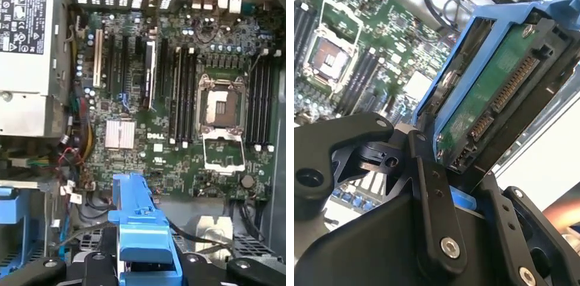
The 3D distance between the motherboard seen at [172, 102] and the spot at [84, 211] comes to 0.226 m.
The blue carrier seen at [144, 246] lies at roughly 0.108 m from the camera.
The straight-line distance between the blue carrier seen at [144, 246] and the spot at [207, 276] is 0.024 m.
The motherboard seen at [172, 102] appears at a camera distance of 0.466 m.
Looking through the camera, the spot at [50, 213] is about 0.343 m away.
